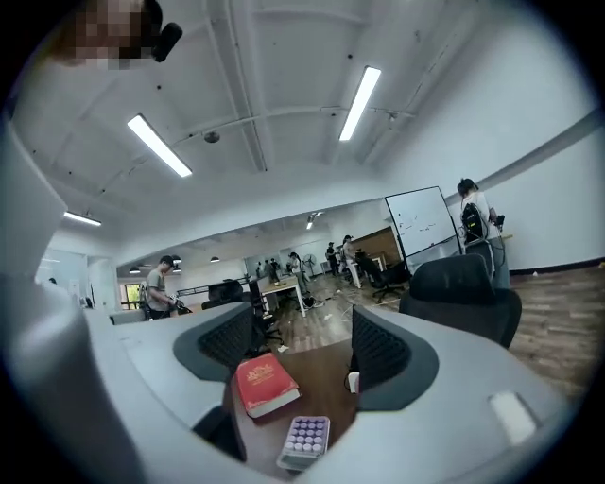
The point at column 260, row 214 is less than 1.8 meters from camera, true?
No.

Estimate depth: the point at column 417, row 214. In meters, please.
About 1.784 meters from the camera.

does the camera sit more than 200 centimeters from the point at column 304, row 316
Yes.

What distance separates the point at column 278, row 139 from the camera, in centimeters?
Looks like 243.9 centimeters.

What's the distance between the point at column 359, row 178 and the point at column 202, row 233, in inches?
~153.9 inches

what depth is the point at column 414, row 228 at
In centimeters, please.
About 175.6 centimeters from the camera.

